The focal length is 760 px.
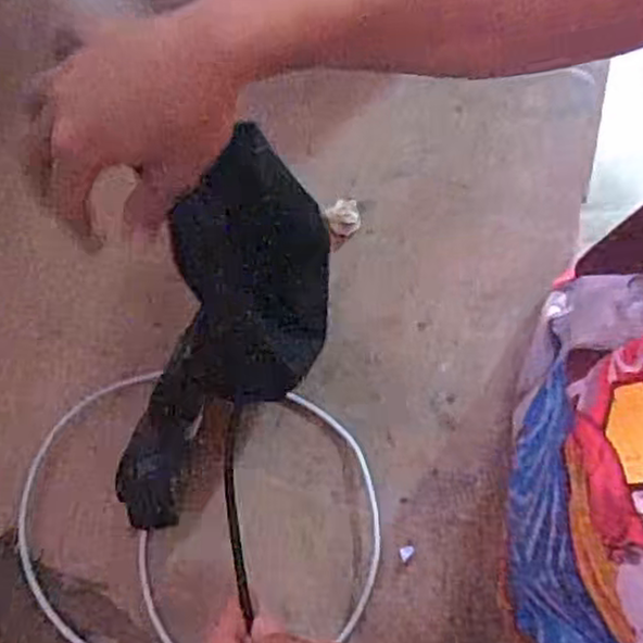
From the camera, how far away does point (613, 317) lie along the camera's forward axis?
0.39 m

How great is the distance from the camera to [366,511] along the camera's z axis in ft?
1.79

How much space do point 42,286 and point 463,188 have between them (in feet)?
1.15

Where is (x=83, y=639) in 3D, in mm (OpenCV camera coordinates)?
(-157, 204, 523)

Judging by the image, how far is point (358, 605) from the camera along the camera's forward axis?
1.730ft

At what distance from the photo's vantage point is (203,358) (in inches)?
19.68

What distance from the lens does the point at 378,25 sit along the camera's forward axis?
1.207 feet

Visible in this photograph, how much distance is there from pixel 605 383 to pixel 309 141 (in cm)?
35.4

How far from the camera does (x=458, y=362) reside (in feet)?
1.93

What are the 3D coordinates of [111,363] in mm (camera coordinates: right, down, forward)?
(-160, 29, 578)

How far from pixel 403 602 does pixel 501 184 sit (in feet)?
1.07

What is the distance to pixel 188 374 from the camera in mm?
494

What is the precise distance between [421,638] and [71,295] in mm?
346

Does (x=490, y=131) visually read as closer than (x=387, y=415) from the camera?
No

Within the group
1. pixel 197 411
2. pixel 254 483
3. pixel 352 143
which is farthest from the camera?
pixel 352 143

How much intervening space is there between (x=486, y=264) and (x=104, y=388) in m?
0.31

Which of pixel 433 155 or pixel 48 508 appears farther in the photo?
pixel 433 155

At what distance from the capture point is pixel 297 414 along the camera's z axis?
56.3 centimetres

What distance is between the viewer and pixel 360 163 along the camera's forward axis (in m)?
0.63

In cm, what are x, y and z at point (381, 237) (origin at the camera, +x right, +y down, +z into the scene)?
(4.8, -7.2, 62.3)

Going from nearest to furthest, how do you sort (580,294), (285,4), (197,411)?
(285,4)
(580,294)
(197,411)

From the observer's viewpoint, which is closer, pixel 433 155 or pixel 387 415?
pixel 387 415

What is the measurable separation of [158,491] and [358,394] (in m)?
0.17
